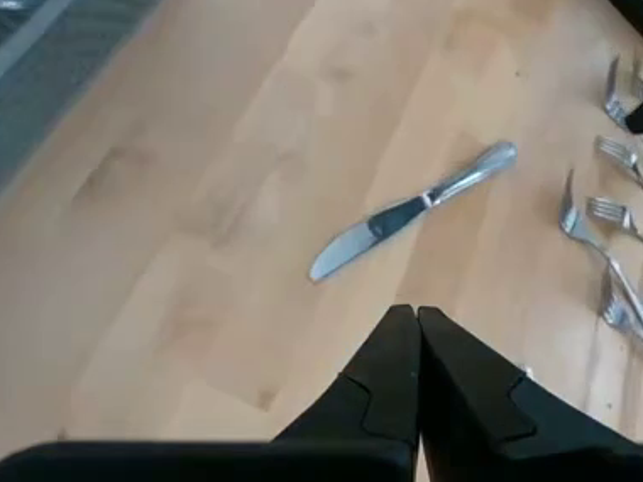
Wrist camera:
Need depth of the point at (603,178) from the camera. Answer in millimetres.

489 mm

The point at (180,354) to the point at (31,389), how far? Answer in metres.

0.066 m

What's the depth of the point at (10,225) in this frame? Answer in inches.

10.6 in

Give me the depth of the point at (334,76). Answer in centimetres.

37.4 cm

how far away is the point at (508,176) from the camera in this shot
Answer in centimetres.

43.1 cm

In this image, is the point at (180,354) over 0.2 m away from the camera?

Yes

